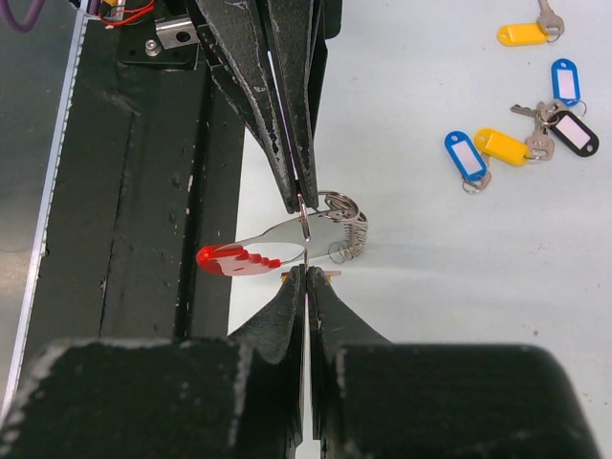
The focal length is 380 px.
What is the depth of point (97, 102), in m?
0.34
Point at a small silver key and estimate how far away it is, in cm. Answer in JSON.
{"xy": [551, 23], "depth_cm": 34.4}
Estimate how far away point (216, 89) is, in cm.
34.7
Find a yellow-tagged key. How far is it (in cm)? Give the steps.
Location: (491, 142)
Endpoints: (475, 136), (526, 157)
Span in the image = √((526 - 475)² + (157 - 136)²) = 55 px
Real span ≈ 4.6 cm
Distance from the camera = focal length × real span / span in the image = 380 × 4.6 / 55 = 31.8 cm
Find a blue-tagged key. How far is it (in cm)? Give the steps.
Location: (566, 86)
Endpoints: (553, 84), (578, 81)
Span in the image = √((578 - 553)² + (84 - 81)²) = 25 px
Real span ≈ 2.2 cm
Distance from the camera = focal length × real span / span in the image = 380 × 2.2 / 25 = 33.4 cm
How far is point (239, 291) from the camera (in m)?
0.31
